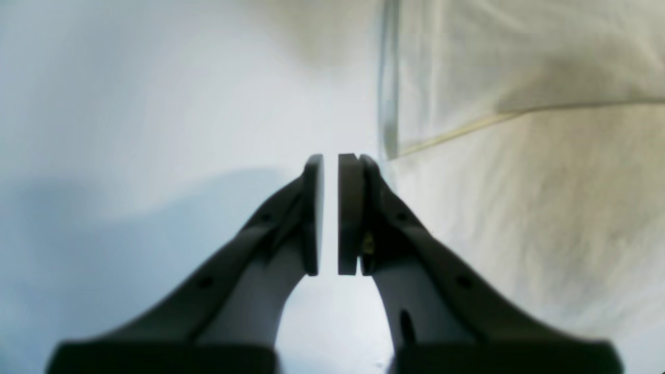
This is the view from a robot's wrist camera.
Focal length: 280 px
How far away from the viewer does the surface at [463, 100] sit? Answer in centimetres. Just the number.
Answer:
14.3
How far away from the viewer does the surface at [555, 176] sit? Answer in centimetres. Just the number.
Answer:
15.1
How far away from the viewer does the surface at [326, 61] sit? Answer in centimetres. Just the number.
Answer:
14.3
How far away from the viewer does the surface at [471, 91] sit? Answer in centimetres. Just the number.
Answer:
14.2
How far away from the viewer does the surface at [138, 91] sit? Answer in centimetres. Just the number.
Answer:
15.5
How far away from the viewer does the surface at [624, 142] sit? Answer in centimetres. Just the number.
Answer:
14.3
